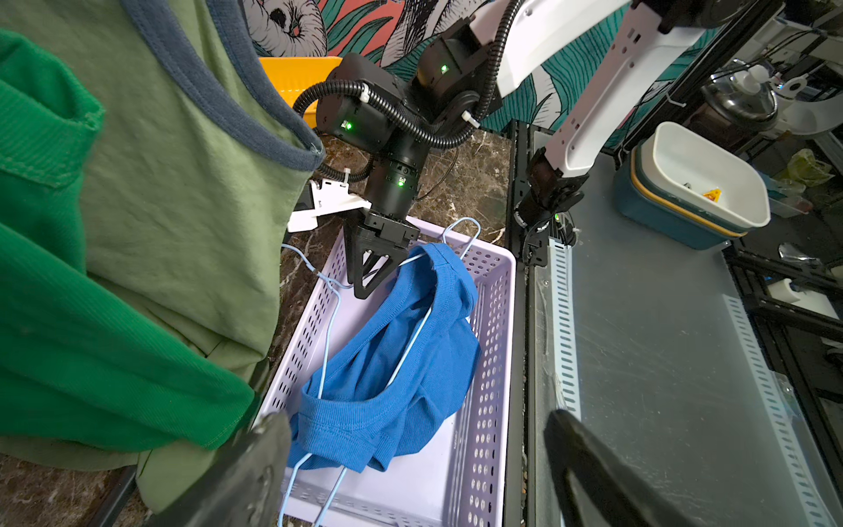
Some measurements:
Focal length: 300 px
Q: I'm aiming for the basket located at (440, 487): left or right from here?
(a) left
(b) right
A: b
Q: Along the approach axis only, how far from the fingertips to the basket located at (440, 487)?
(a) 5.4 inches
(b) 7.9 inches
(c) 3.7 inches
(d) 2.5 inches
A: a
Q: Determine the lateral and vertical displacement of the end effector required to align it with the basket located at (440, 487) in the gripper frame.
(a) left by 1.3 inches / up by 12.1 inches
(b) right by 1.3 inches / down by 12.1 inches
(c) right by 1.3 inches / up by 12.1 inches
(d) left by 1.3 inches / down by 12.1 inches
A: b
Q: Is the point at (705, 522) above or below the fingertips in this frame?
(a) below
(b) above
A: a
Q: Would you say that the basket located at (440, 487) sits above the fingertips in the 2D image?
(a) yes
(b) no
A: b
